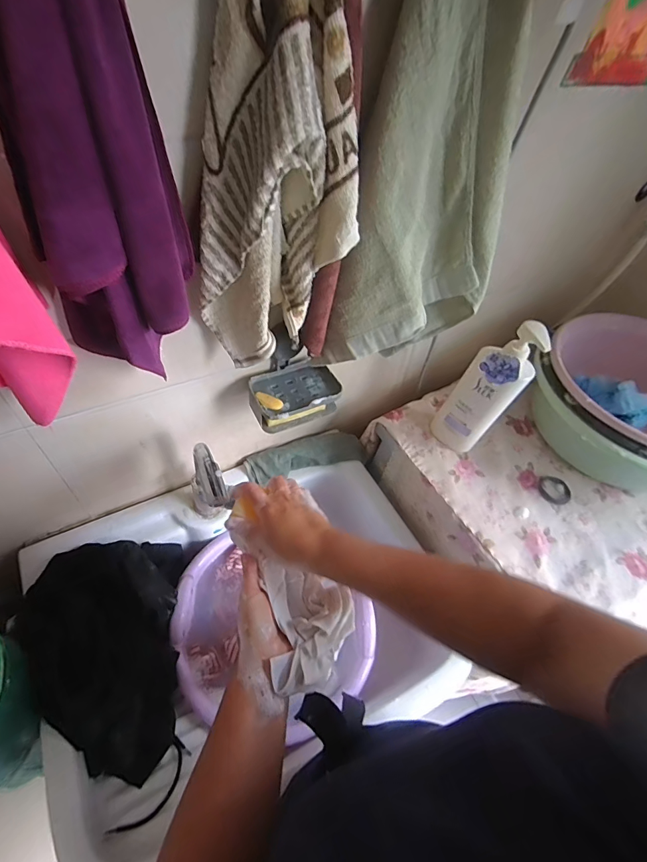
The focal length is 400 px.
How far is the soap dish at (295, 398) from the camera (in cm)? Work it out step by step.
Endpoints: (251, 408), (339, 382)
Physical size ≈ 14.8 cm
Apparent size = √((339 - 251)² + (408 - 382)²) = 92 px
Distance = focal length · physical size / apparent size = 400 · 14.8 / 92 = 64.3 cm
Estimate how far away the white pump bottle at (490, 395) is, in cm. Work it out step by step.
Endpoints: (544, 324), (439, 441)
Physical size ≈ 26.5 cm
Apparent size = √((544 - 439)² + (441 - 324)²) = 157 px
Distance = focal length · physical size / apparent size = 400 · 26.5 / 157 = 67.5 cm
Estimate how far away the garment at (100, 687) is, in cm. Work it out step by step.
Endpoints: (126, 540), (113, 833)
Physical size ≈ 44.2 cm
Apparent size = √((126 - 113)² + (833 - 540)²) = 293 px
Distance = focal length · physical size / apparent size = 400 · 44.2 / 293 = 60.3 cm
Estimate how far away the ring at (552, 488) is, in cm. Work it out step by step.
Endpoints: (537, 490), (570, 490)
Physical size ≈ 6.0 cm
Apparent size = 570 - 537 = 33 px
Distance = focal length · physical size / apparent size = 400 · 6.0 / 33 = 72.7 cm
